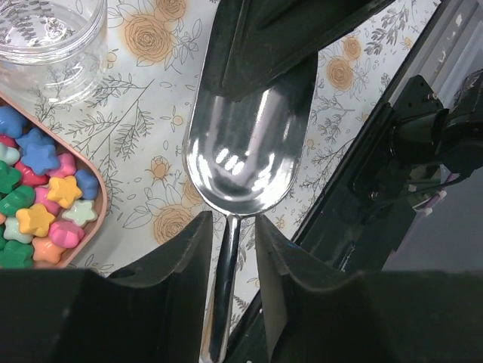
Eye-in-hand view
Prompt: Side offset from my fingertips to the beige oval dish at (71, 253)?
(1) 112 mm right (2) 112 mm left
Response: (2) 112 mm left

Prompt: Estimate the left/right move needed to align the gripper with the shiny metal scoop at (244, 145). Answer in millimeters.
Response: 6 mm right

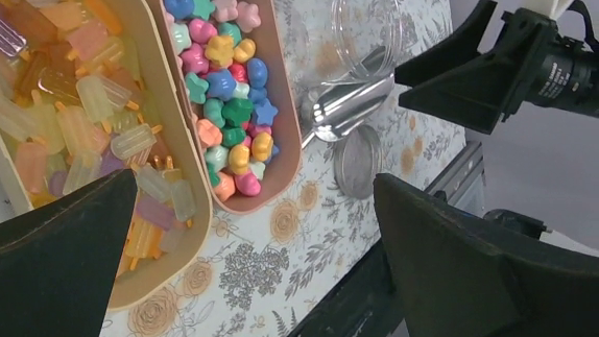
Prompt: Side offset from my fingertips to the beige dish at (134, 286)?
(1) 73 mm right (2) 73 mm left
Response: (2) 73 mm left

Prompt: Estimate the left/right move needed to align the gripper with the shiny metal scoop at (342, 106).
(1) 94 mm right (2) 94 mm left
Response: (1) 94 mm right

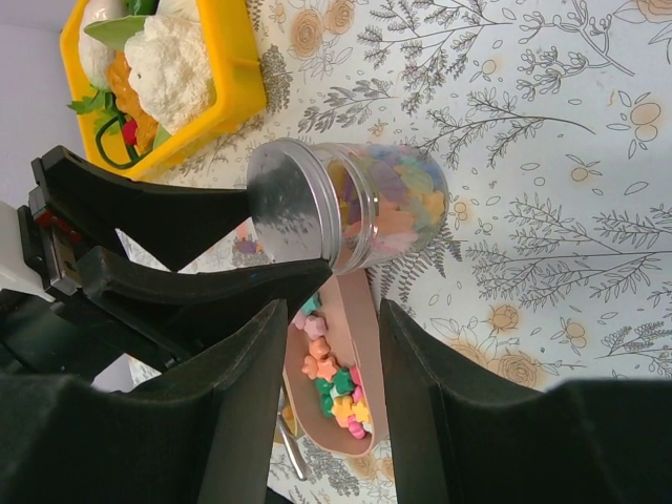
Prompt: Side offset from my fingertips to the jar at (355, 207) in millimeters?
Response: 11 mm right

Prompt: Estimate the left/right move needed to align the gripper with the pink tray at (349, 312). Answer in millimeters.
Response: 11 mm right

